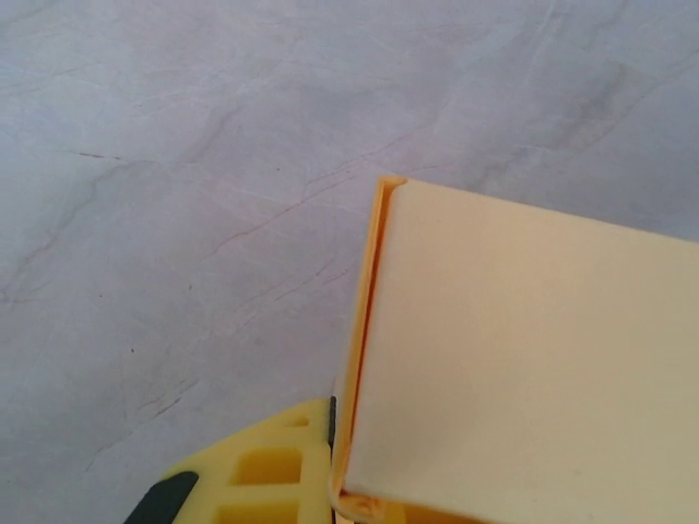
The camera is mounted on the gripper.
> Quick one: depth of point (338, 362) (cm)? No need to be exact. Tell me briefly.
Looks like 15 centimeters.
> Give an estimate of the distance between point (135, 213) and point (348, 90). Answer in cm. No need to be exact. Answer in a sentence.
That's roughly 12 centimeters.
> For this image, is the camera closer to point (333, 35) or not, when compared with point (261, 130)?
no
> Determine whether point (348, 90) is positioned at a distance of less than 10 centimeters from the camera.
no
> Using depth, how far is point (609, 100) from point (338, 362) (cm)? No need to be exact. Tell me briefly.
Looks like 21 centimeters.
